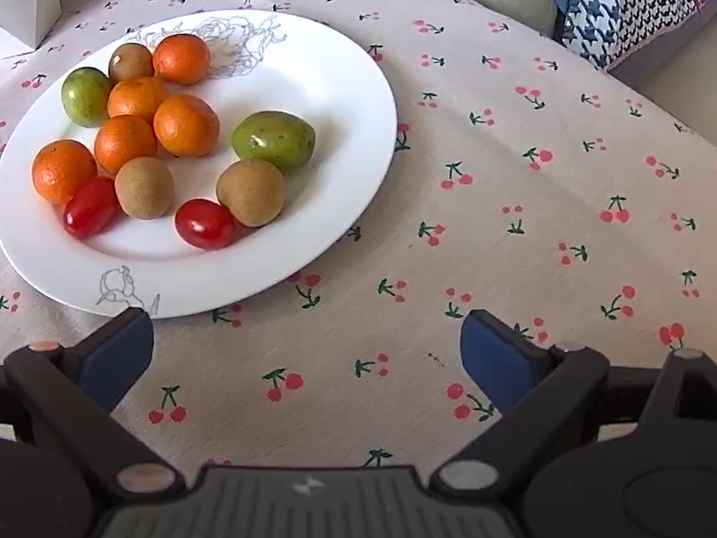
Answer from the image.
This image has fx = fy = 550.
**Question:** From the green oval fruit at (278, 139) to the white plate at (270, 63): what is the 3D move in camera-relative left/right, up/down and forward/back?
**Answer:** Left: 0.8 cm, up: 4.9 cm, forward: 6.9 cm.

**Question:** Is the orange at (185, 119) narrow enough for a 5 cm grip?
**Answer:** Yep.

